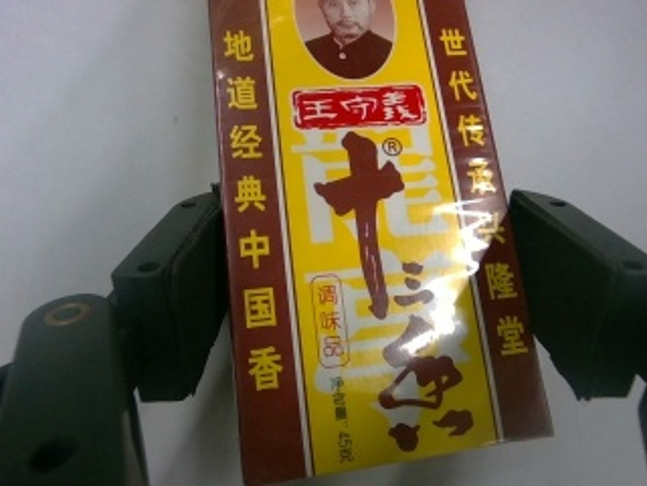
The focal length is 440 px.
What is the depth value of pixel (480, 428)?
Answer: 7.5 cm
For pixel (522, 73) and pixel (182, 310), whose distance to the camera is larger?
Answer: pixel (522, 73)
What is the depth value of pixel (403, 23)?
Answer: 9.3 cm
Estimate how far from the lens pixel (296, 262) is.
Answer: 7.8 cm
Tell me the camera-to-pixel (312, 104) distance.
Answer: 8.5 cm
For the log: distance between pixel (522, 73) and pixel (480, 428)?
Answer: 10.4 cm
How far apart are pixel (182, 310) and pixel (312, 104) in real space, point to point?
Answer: 4.5 cm
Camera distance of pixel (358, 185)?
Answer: 8.2 cm
